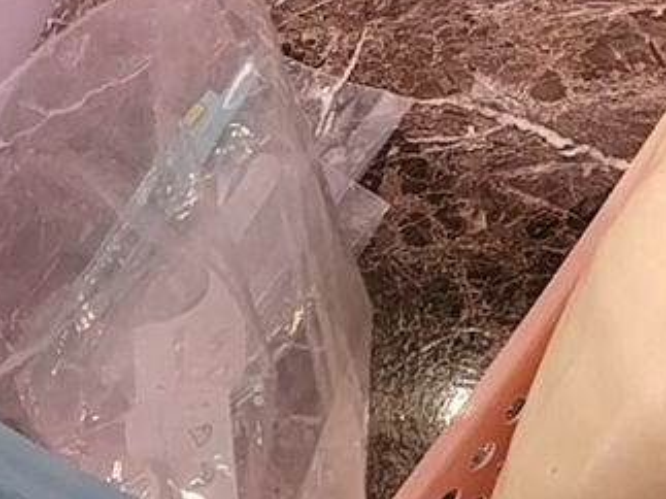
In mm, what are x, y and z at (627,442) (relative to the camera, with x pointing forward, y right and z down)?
(124, 57, 36)

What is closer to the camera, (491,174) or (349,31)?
(491,174)

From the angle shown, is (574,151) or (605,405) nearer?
(605,405)

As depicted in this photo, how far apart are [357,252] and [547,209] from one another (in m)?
0.09

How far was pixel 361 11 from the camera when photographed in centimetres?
38.5

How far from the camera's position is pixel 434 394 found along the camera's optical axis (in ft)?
0.86

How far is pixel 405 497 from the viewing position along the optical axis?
163 millimetres

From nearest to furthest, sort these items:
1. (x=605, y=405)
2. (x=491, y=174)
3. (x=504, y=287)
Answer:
1. (x=605, y=405)
2. (x=504, y=287)
3. (x=491, y=174)

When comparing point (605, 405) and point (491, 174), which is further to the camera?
point (491, 174)

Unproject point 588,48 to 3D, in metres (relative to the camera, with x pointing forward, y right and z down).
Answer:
(0.285, 0.109, -0.089)

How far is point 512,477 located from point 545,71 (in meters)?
0.20

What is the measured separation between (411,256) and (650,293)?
0.17 meters

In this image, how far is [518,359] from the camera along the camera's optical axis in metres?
0.16

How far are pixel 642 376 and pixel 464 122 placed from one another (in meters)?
0.20

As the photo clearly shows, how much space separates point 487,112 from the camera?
30.4 cm

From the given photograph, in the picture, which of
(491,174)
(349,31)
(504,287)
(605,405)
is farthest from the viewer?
(349,31)

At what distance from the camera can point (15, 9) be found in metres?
0.74

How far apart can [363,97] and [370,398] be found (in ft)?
0.50

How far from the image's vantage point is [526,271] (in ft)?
0.86

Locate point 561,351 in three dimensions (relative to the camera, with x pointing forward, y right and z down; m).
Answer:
(0.144, 0.049, 0.021)

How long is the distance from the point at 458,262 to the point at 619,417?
0.16 meters

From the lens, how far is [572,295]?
0.15 metres

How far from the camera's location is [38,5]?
2.482 ft
